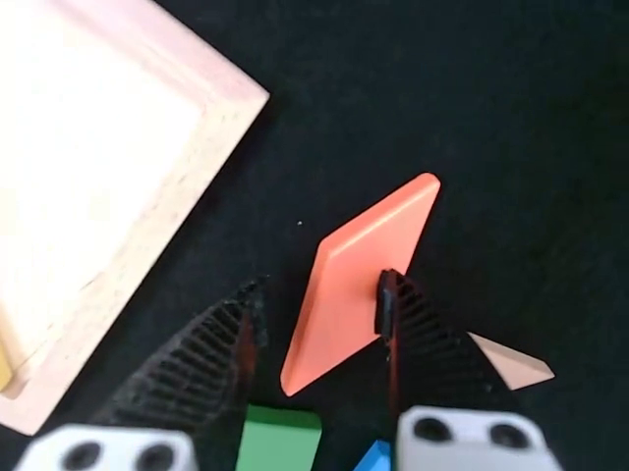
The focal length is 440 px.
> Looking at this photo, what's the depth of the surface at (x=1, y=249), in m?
About 0.116 meters.
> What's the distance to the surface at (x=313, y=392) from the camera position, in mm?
About 141 millimeters.
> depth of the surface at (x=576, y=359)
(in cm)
About 14.0 centimeters.
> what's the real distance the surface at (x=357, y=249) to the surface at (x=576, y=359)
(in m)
About 0.082 meters.
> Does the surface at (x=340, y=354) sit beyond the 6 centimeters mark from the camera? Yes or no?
Yes.
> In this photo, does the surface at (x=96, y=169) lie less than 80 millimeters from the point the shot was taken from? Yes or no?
No.
